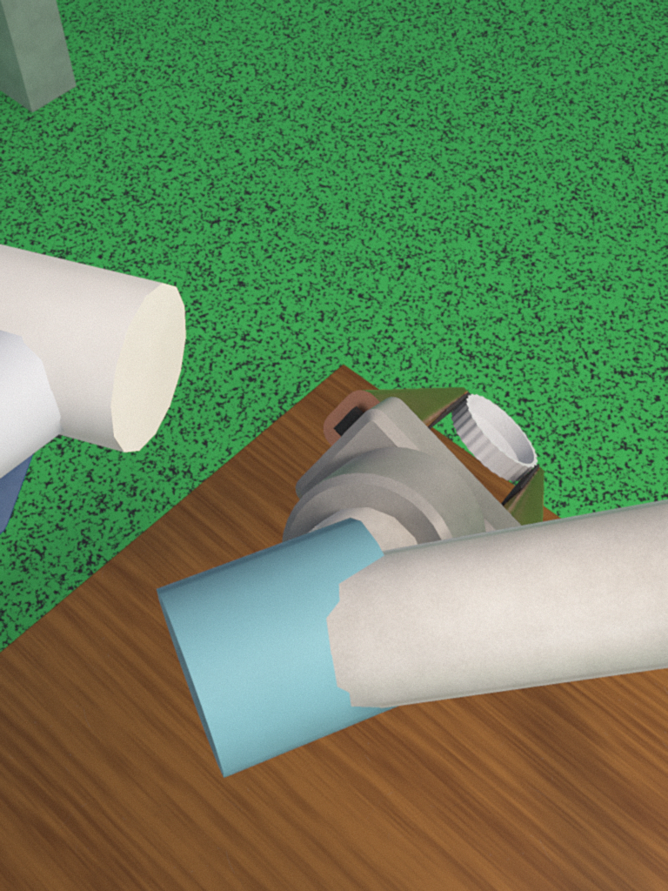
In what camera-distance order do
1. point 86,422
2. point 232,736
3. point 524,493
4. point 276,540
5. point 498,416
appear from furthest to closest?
point 276,540 → point 498,416 → point 524,493 → point 86,422 → point 232,736

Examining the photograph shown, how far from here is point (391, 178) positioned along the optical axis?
2.52m

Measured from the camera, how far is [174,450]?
2098 millimetres

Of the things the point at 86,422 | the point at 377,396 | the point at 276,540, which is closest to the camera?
the point at 86,422

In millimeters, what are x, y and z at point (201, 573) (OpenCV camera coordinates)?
(-40, 39, 346)

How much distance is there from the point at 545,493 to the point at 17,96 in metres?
1.57

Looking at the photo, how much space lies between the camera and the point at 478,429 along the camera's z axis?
0.57m

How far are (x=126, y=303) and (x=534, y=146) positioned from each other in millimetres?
2281

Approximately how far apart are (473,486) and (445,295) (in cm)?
189.1

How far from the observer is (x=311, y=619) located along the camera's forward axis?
1.058ft

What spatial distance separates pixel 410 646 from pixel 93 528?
68.75 inches

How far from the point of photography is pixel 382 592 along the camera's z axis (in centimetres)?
32.1

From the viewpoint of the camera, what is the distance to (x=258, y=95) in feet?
8.85

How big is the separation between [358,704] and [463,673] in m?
0.03

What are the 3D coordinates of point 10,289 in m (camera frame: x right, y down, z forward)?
(-0.129, -0.062, 0.453)

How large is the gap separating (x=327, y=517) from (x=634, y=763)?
0.49m

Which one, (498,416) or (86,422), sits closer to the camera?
(86,422)

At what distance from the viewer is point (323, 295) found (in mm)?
2318

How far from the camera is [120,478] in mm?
2063

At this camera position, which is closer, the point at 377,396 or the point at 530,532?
the point at 530,532

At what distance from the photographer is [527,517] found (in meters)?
0.51

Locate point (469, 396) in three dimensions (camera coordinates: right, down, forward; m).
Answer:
(0.071, -0.026, 0.593)

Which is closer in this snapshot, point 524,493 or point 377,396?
point 377,396
